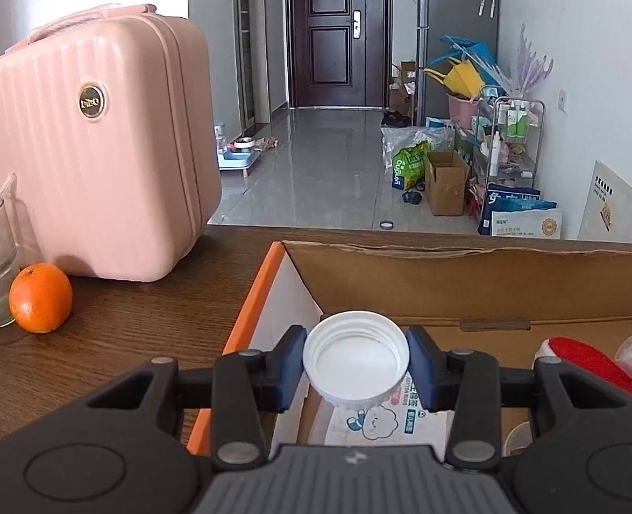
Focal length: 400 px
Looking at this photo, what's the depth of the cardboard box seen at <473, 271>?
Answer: 26.4 cm
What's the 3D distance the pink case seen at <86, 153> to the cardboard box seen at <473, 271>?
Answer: 30.7 cm
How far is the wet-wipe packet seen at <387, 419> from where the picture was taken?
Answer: 17.8 cm
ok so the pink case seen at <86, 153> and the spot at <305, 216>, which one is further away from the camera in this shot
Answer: the spot at <305, 216>
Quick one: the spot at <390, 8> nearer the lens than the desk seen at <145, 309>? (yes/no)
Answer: no
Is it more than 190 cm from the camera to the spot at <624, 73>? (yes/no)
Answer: no
